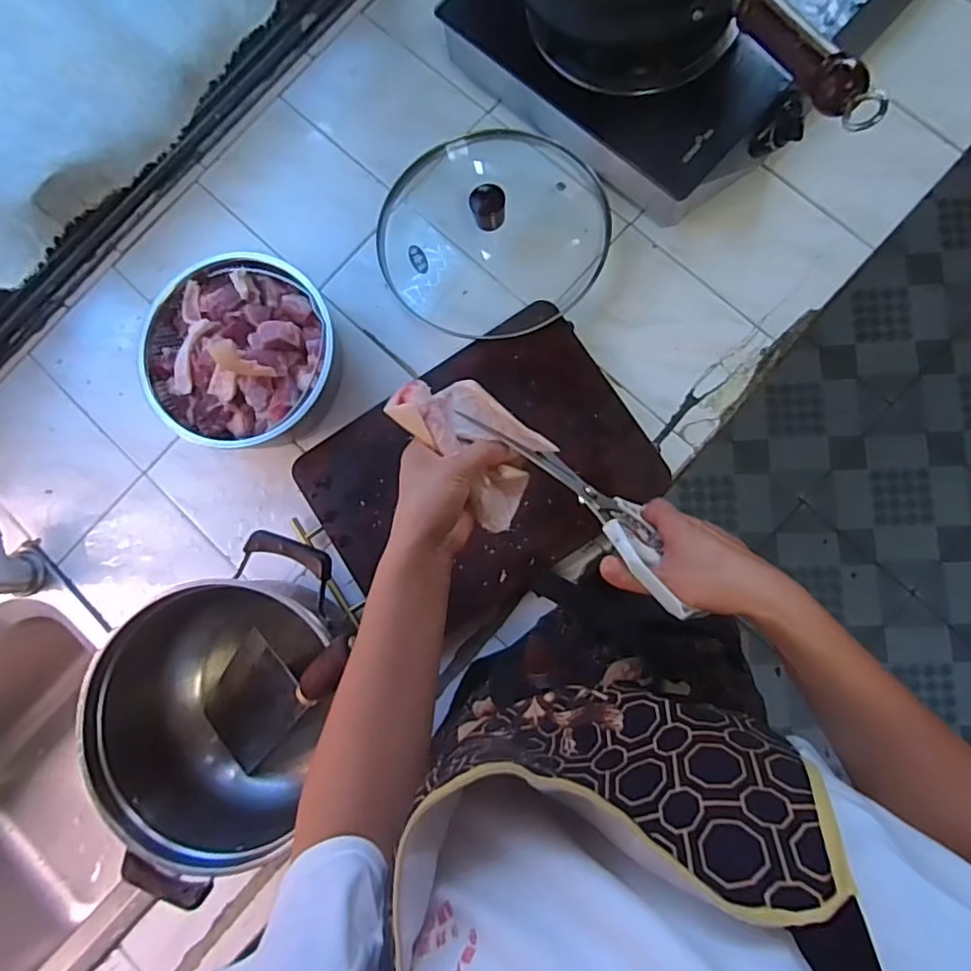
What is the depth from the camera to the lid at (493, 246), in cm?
65.3
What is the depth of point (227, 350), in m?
0.61
